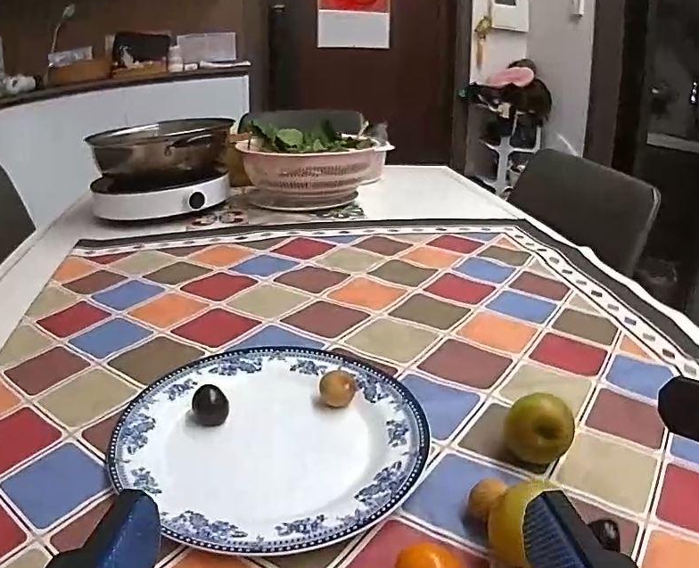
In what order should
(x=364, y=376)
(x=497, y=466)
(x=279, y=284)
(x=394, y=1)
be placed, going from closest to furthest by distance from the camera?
(x=497, y=466) < (x=364, y=376) < (x=279, y=284) < (x=394, y=1)

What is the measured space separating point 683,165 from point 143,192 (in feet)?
6.98

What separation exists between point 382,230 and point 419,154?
189.2cm

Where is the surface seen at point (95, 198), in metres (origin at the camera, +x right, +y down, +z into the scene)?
(-0.424, -0.153, 0.849)

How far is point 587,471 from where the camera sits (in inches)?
13.40

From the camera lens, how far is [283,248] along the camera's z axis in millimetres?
747

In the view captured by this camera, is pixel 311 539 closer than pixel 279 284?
Yes

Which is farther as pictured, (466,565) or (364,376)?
(364,376)

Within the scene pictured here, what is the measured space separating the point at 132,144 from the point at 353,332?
0.53m

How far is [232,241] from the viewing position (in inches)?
30.41

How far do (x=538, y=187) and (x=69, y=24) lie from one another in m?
1.99

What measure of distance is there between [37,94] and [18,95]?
0.250 ft

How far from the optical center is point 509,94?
7.071 ft

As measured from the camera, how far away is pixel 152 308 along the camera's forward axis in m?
0.57

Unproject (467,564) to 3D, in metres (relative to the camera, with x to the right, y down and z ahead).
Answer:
(0.067, 0.154, 0.270)

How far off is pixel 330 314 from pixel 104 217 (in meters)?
0.50

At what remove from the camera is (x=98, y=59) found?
6.503 feet

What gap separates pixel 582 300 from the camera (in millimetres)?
610

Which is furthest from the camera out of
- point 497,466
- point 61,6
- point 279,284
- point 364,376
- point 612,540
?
point 61,6

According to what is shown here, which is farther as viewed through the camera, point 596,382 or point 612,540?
point 596,382

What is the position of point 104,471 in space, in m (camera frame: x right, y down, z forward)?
(-0.168, 0.124, 0.332)

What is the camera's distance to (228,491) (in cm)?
31.8

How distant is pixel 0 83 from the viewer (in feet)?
5.91
